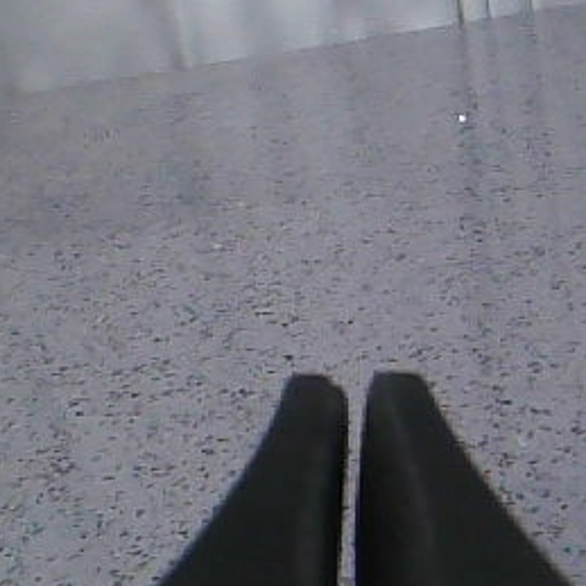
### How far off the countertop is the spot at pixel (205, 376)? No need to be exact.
Measured up from the countertop, the spot at pixel (205, 376) is at 0cm.

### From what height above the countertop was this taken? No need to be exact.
The camera is 17cm above the countertop.

